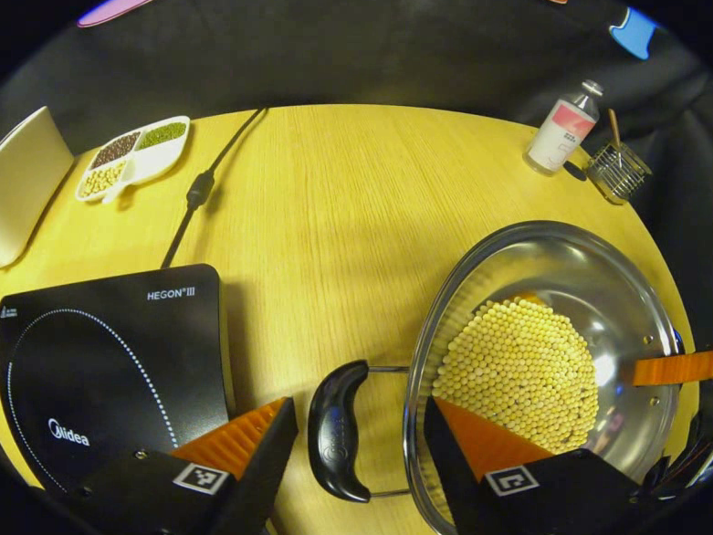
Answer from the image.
1. What's nearer the camera in this picture, the point at (309, 302) or the point at (127, 171)?
The point at (309, 302) sits closer.
2. I need to know: is the point at (576, 301) over 28 cm from the camera? Yes or no?
no
3. Could you estimate how much farther the point at (404, 98) is from the camera than the point at (203, 179)? Report lengths in cm.
By about 12.9 cm.
4. does the point at (569, 110) exceed 50 cm in distance from the camera
Yes or no?
no
5. Not the pixel distance, the real one: how far is the point at (576, 301) from the point at (404, 98)? Report lengths in cm.
Looks like 36.1 cm.
6. What's the camera depth reading for the point at (579, 235)? Report lengths in cm.
Somewhere near 17.1 cm.
7. how far the point at (127, 171) from the point at (579, 235)
Report lengths in cm.
Just about 45.3 cm.
